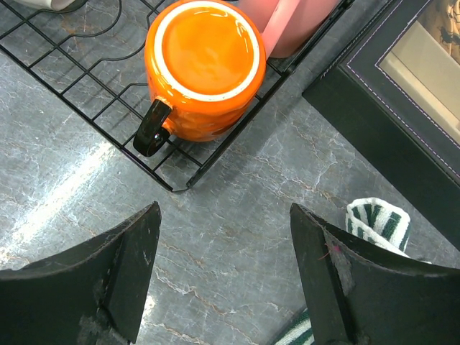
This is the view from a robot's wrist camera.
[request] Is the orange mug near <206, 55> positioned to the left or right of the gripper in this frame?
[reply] left
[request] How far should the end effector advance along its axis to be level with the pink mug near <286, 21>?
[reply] 14.1 centimeters
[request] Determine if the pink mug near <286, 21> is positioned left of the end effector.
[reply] no
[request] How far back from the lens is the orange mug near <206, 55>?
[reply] 18.8 centimeters
